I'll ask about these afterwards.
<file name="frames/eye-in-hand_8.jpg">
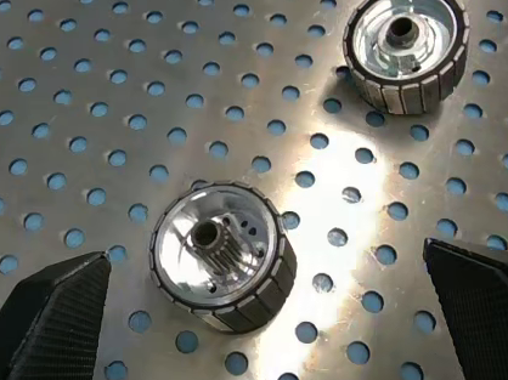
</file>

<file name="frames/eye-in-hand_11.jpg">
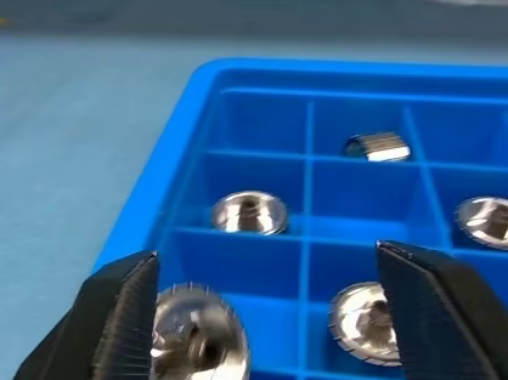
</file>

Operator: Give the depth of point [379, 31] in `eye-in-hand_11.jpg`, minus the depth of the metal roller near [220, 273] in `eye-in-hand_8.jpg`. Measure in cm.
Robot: 30.6 centimeters
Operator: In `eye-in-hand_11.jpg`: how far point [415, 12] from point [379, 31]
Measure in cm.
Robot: about 6.3 centimeters
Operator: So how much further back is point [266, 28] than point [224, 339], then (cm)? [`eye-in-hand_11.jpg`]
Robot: about 30.9 centimeters
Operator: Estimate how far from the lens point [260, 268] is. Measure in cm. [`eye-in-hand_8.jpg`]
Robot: about 14.2 centimeters
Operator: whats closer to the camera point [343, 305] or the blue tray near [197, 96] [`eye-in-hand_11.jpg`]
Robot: point [343, 305]
